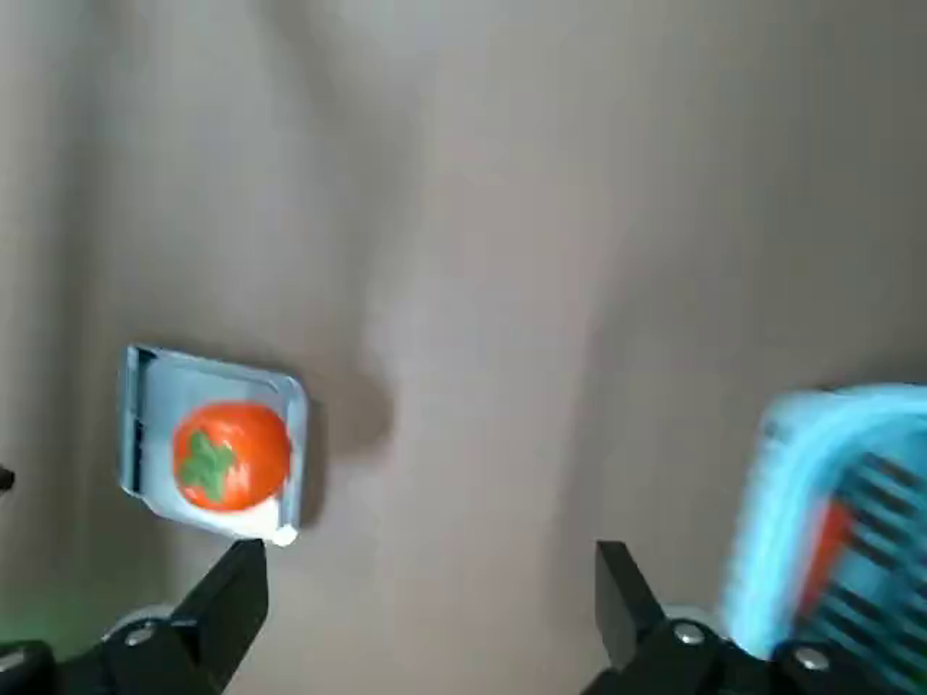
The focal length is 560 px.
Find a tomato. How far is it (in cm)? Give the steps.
Position in the image: (233, 449)
Edges: (174, 456), (290, 456)
Apparent size = 290 - 174 = 116 px
Real size ≈ 8.0 cm
Depth = focal length · real size / apparent size = 560 · 8.0 / 116 = 38.6 cm
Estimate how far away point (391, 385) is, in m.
0.44
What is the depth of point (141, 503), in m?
0.55
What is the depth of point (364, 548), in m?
0.47
